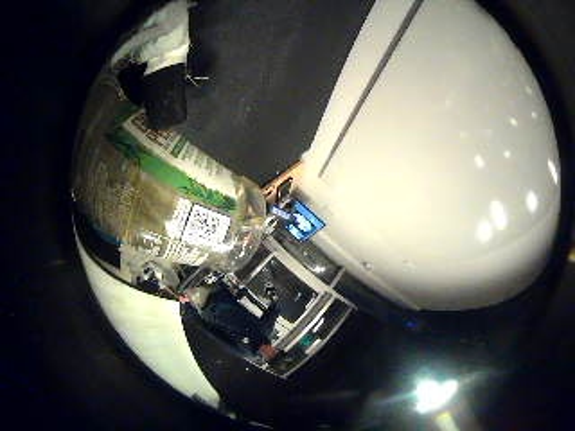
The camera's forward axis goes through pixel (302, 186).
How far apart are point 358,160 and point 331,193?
0.383 m

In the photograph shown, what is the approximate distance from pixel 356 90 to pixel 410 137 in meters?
0.323

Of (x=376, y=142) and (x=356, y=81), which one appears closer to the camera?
(x=356, y=81)

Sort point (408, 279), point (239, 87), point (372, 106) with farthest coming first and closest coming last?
1. point (408, 279)
2. point (372, 106)
3. point (239, 87)

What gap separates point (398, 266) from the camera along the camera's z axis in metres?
1.097

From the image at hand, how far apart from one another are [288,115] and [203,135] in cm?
31.2

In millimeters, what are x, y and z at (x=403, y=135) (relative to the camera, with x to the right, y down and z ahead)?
(398, -224, 531)

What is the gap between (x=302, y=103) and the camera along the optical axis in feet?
1.596

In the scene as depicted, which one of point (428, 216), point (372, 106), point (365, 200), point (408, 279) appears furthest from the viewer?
point (408, 279)

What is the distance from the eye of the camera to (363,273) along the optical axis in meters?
1.582

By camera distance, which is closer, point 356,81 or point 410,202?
point 356,81

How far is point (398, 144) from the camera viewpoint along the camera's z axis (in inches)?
22.29

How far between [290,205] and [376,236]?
943 mm

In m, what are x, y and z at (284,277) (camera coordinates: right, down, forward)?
(-0.595, 1.799, 2.290)

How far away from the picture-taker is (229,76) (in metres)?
0.204

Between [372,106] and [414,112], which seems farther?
[372,106]

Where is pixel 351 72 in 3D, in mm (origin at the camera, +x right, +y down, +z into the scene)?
(159, -499, 484)

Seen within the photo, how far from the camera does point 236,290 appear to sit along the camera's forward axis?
116.0 centimetres

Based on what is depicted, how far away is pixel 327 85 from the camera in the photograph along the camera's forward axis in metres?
0.516

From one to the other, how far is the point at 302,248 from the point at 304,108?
2.323m

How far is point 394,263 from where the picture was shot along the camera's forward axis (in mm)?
1102

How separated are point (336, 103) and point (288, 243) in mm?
2305

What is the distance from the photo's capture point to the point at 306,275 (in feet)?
5.941
